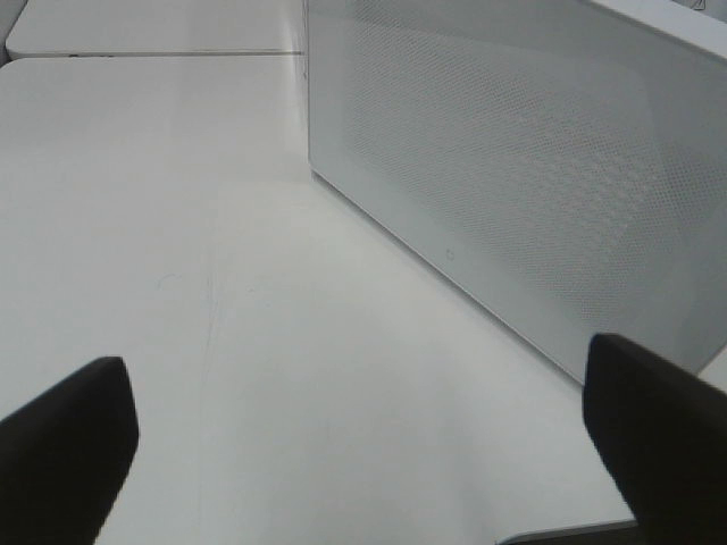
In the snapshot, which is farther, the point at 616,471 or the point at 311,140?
the point at 311,140

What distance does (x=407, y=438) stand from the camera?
0.379m

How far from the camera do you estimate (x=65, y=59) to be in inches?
26.21

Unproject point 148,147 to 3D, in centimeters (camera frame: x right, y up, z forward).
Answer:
(-21.4, 10.1, 56.7)

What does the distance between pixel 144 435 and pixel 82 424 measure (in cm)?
30.0

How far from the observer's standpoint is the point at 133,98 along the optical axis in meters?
0.621

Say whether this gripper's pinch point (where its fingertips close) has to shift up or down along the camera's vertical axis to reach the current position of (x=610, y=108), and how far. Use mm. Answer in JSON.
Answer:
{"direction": "up", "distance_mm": 100}

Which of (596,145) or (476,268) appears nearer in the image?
(596,145)

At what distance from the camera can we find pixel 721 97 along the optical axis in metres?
0.233

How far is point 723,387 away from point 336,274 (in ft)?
1.004

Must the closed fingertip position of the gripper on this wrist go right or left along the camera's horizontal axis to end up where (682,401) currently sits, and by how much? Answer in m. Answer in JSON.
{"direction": "right", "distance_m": 0.051}

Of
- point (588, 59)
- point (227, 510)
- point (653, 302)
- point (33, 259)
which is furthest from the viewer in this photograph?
point (33, 259)

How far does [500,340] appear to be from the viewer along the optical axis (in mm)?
436

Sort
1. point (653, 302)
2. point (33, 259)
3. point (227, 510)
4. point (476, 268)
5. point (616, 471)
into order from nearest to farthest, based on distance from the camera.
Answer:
1. point (616, 471)
2. point (653, 302)
3. point (227, 510)
4. point (476, 268)
5. point (33, 259)

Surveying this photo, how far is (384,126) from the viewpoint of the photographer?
421mm

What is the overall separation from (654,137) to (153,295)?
36.3 cm

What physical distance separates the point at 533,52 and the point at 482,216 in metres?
0.125

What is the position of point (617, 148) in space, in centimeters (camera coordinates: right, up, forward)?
(12.9, 5.0, 28.4)

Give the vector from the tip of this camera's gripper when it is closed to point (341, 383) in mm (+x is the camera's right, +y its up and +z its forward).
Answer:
(-14, -66, 283)

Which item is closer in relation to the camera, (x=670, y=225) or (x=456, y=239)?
(x=670, y=225)

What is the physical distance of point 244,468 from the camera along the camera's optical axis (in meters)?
0.360

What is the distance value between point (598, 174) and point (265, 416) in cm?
26.0

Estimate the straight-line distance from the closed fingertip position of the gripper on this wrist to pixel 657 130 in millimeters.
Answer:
215

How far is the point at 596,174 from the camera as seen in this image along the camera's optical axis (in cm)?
30.0

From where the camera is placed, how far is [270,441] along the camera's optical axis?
37.3 cm

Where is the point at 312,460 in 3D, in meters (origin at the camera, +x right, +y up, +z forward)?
(-0.031, -0.138, 0.366)

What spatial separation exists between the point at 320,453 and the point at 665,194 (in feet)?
0.836
